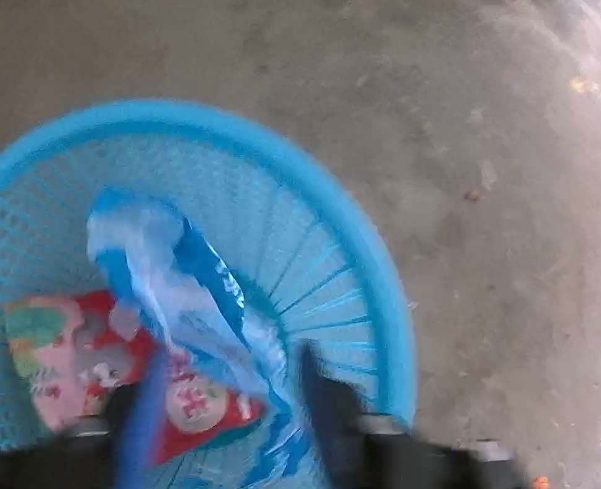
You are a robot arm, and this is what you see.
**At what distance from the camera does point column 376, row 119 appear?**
0.390 metres

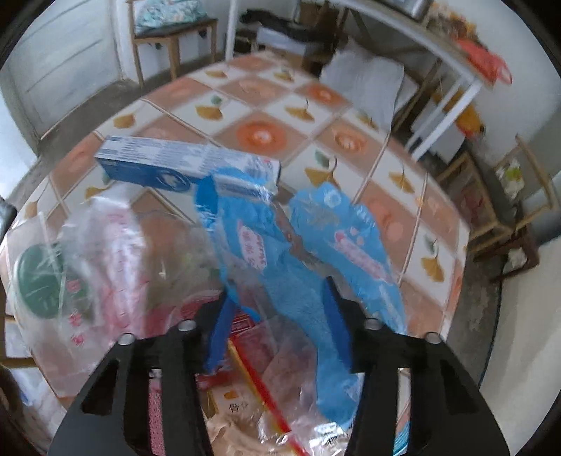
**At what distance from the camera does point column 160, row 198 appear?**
0.211 metres

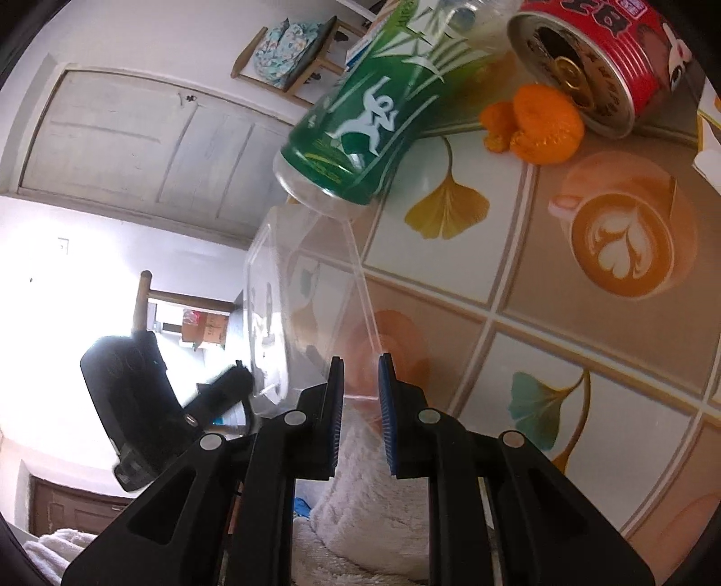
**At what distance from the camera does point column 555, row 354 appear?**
0.074 metres

